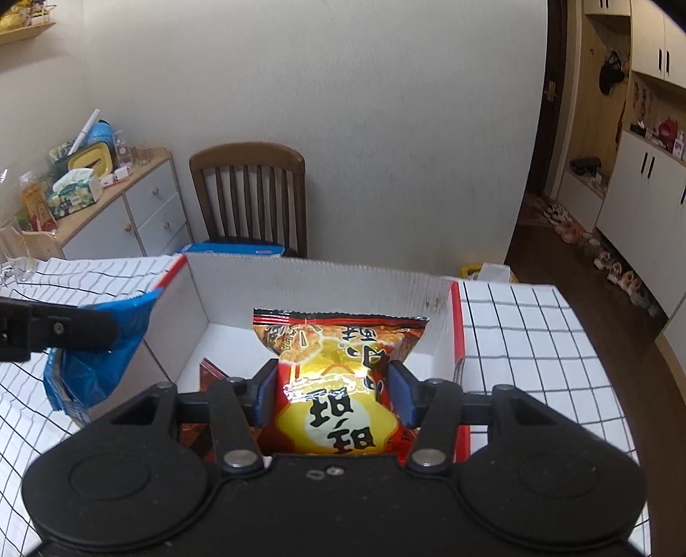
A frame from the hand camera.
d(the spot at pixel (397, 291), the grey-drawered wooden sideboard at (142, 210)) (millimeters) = 892
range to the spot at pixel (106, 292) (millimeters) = 421
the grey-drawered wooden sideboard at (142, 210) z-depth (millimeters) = 833
